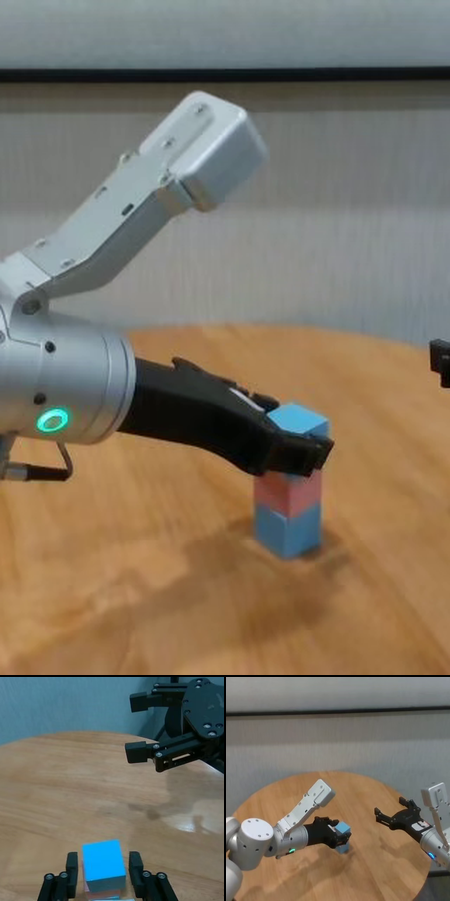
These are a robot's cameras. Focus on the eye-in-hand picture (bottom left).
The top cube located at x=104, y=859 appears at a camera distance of 16.8 centimeters.
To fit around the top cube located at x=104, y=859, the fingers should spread 3.1 centimeters.
